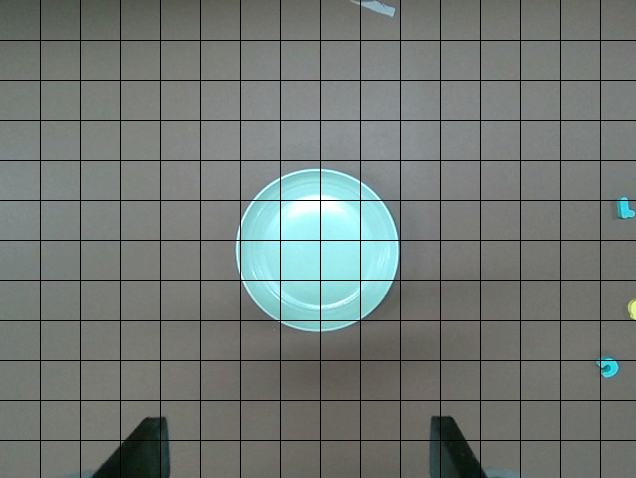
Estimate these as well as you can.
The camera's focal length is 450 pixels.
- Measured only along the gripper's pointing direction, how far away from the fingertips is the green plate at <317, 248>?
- 0.392 metres
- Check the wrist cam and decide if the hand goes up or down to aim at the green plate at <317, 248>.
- up
